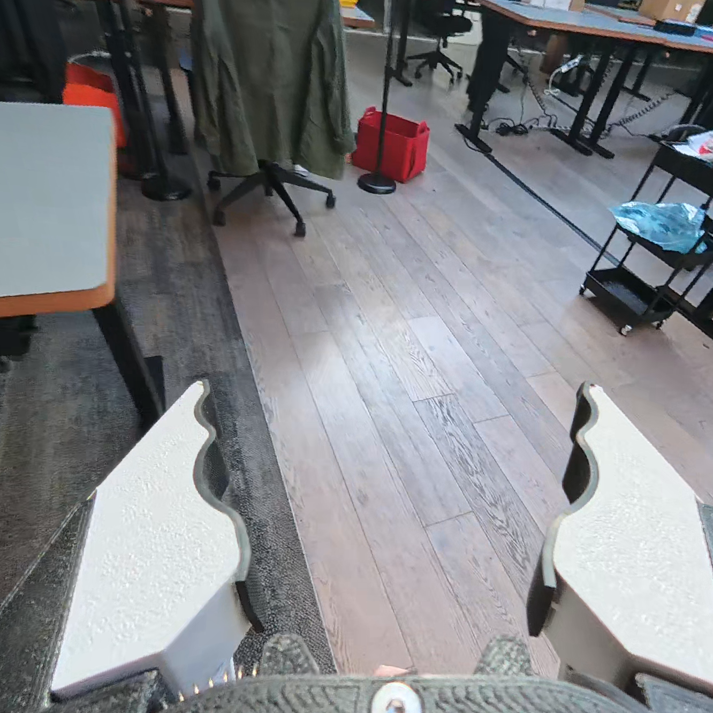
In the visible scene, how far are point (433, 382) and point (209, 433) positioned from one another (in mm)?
1547

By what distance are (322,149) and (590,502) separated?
2.162 metres

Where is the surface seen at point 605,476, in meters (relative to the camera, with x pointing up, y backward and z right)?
(-0.025, -0.082, 0.052)

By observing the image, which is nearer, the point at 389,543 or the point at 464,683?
the point at 464,683

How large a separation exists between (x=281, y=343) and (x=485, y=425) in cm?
82.6

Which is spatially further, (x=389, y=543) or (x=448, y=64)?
(x=448, y=64)

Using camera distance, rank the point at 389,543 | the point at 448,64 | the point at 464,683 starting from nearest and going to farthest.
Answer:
the point at 464,683, the point at 389,543, the point at 448,64

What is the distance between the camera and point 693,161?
1619mm

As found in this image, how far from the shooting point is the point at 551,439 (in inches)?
56.86

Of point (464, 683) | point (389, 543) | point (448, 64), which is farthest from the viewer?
point (448, 64)

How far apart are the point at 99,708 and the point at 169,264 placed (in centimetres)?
217.9

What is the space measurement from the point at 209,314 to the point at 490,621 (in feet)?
4.833

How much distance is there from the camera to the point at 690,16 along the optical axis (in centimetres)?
520.6

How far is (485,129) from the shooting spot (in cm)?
408.8

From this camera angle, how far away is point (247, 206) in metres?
2.502

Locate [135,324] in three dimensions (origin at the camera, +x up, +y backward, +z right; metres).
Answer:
(0.099, -1.729, -0.817)

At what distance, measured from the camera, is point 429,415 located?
4.873 ft

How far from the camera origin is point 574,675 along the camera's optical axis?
60 millimetres

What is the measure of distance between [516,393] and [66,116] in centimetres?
151.3

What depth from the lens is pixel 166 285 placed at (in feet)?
6.312

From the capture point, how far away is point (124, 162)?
8.930ft

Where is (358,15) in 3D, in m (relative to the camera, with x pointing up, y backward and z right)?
(1.855, -2.674, 0.035)
